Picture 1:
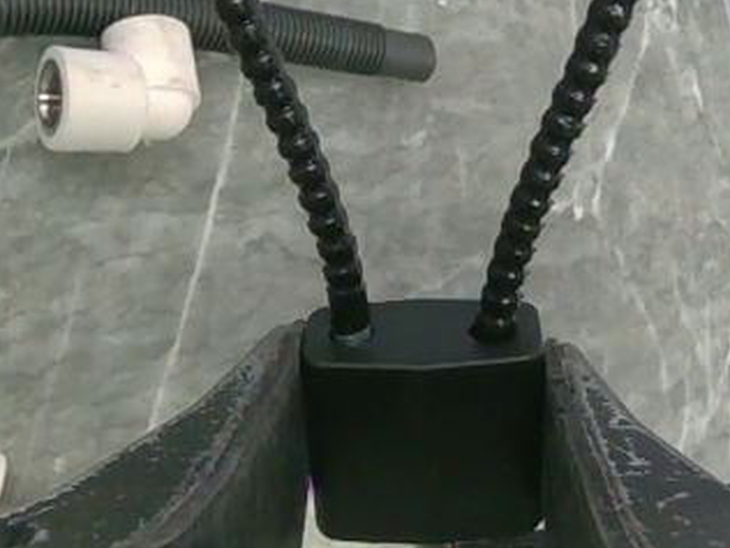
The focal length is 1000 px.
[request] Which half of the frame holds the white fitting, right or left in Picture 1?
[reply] left
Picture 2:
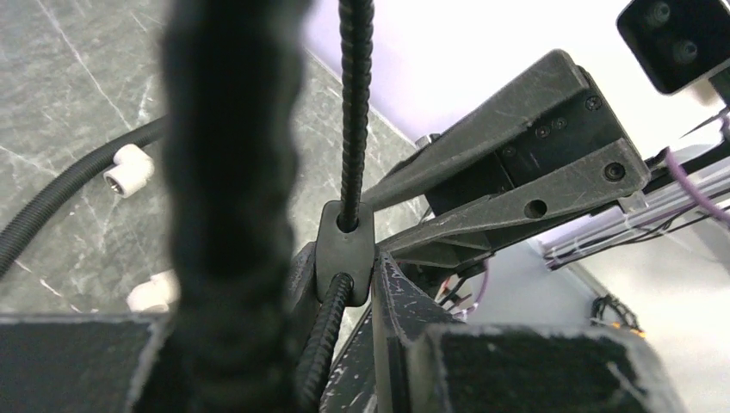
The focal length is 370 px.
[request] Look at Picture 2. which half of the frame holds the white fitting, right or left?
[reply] left
